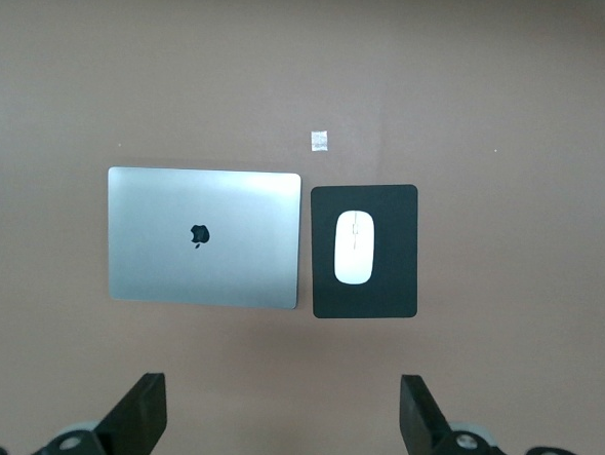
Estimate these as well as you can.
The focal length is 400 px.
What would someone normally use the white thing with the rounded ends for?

It's a computer mouse, used to move the pointer and click on things on a screen.

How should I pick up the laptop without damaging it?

Keep it closed and lift it with a steady, gentle grip, supporting it from below without pressing on the lid.

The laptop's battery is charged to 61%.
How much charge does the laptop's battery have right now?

61%

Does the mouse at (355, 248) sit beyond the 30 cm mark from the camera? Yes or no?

Yes

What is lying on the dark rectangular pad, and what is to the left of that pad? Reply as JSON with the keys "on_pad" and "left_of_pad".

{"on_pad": "white mouse", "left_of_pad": "closed laptop"}

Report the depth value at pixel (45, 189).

64.7 cm

